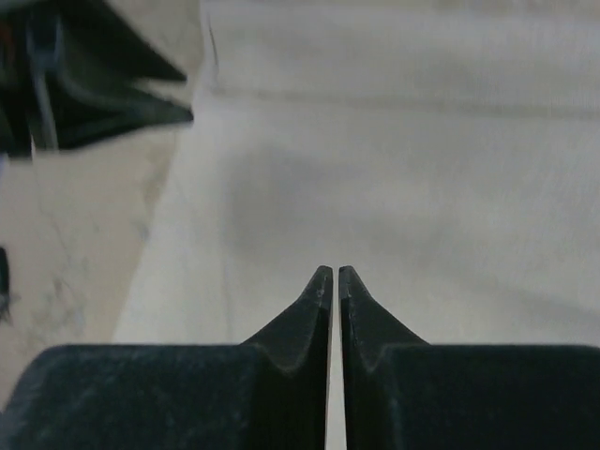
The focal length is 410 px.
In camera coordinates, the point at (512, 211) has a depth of 8.7in.
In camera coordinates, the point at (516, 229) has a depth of 8.6in.
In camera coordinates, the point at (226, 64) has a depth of 14.0in.
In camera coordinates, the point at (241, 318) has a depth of 12.4in.
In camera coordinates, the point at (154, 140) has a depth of 15.5in.
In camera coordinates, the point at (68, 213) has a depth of 17.9in.
